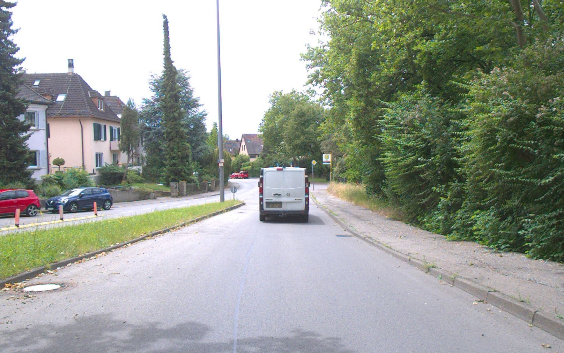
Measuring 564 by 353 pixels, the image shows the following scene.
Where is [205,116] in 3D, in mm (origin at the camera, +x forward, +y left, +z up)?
(65829, 9689, 7313)

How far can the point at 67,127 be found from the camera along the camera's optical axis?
50799mm

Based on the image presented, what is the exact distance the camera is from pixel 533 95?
9691mm

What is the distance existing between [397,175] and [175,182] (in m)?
33.6

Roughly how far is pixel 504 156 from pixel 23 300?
833cm

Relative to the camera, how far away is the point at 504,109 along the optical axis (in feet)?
30.1

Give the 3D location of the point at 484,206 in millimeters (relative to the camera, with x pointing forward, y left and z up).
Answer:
(11540, -4565, -641)

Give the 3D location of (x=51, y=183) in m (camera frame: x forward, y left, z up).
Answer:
(36.72, 16.33, -0.49)

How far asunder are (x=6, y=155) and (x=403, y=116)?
90.9 ft

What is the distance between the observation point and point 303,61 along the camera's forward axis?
2937 centimetres

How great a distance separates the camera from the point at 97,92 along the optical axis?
182ft

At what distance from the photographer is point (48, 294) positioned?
6.57m

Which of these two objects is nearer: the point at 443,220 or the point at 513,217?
the point at 513,217

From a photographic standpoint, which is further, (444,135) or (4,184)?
(4,184)

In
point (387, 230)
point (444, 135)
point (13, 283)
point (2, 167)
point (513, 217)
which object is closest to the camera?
point (13, 283)

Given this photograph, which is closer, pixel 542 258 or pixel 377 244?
pixel 542 258

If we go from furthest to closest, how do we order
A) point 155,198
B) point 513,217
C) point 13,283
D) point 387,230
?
point 155,198, point 387,230, point 513,217, point 13,283

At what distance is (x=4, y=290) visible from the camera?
6.83m

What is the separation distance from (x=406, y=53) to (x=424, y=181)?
495 cm

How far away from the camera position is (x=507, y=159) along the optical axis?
9.48 m

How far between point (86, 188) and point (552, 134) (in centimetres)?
2914

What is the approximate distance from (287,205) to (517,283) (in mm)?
11817

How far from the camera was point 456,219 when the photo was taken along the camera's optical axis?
42.9 ft
